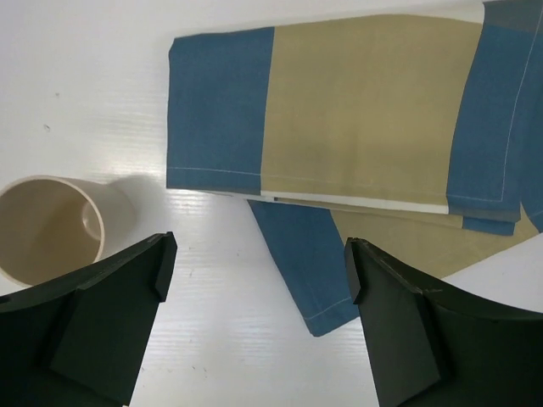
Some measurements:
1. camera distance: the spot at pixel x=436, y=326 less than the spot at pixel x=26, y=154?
yes
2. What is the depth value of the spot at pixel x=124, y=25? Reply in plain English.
The camera is 0.312 m from the spot at pixel x=124, y=25.
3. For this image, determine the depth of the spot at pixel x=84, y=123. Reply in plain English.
Approximately 0.315 m.
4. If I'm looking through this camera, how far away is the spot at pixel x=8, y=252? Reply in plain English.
Its depth is about 0.244 m.
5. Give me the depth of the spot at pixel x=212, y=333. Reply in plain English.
Close to 0.339 m.
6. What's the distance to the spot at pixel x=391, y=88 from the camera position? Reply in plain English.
Looks like 0.333 m.
